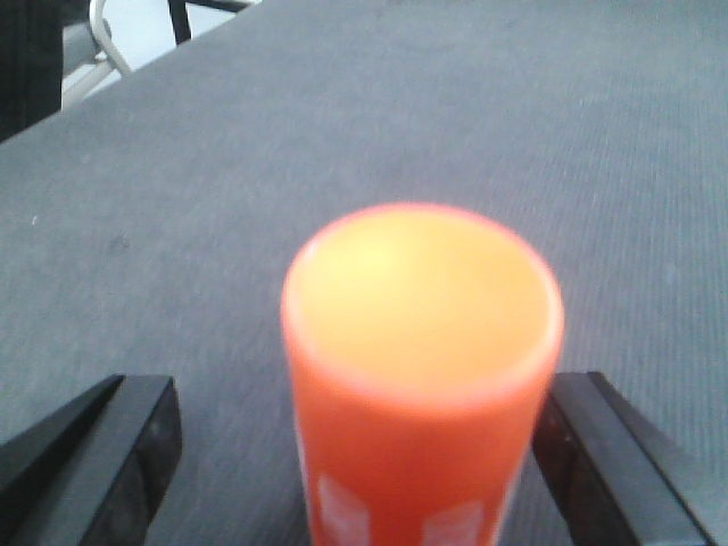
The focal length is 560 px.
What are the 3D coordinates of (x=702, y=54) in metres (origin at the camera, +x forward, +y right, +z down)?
(0.349, 0.213, -0.121)

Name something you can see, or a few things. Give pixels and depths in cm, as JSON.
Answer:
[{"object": "bright orange plastic cylinder", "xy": [421, 377], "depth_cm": 6.8}]

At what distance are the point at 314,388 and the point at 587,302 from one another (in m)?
0.154

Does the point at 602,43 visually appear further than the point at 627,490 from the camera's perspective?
Yes

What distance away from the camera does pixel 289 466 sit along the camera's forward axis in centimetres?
15.8

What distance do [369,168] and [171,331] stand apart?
0.122m

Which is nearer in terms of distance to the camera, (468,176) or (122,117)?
(468,176)

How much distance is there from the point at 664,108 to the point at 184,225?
0.256 meters

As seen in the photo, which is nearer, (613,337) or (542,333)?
(542,333)

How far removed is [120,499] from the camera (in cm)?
7.8

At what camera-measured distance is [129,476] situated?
0.269 ft

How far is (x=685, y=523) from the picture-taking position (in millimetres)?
67

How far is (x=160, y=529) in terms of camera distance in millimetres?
146

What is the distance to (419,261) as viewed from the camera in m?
0.085

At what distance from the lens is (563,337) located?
18.9cm

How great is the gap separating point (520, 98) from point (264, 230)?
17.6cm

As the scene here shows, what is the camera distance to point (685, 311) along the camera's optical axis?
197mm

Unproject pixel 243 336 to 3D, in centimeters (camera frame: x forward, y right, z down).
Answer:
(19.4, -3.8, 2.9)
